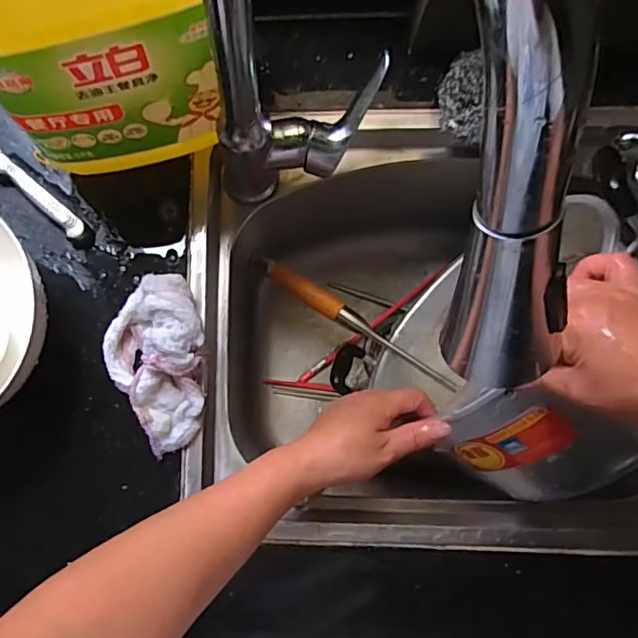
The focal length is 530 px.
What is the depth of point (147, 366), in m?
0.443
